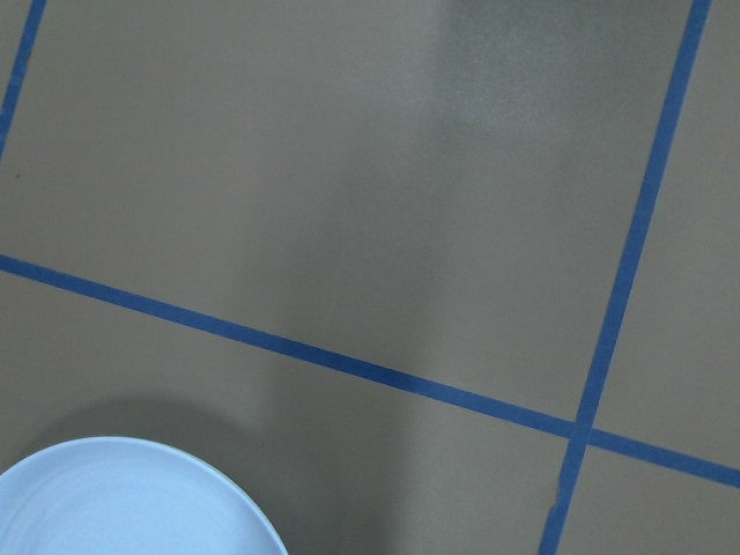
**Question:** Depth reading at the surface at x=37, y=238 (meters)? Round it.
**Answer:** 0.34 metres

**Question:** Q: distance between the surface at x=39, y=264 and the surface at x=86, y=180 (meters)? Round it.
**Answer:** 0.06 metres

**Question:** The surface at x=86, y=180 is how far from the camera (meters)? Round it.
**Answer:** 0.34 metres

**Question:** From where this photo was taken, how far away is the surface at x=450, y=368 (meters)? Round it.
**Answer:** 0.31 metres

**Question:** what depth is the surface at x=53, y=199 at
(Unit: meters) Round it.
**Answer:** 0.34 metres

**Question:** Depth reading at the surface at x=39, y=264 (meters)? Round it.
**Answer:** 0.34 metres

